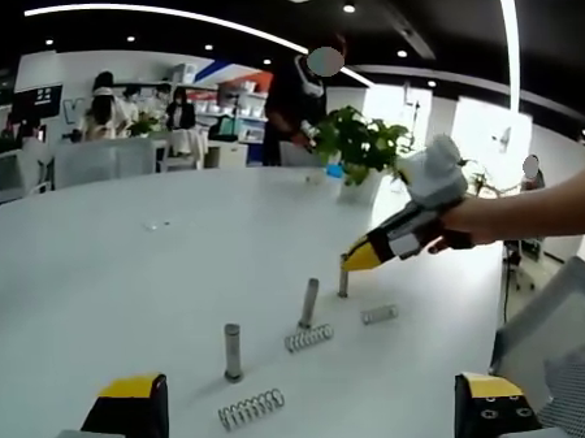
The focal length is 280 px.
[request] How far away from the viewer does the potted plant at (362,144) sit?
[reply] Around 2.7 feet
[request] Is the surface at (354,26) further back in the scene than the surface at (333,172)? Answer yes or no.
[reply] Yes
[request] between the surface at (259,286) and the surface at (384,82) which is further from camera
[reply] The surface at (384,82)
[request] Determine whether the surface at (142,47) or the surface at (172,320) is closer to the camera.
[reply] The surface at (172,320)
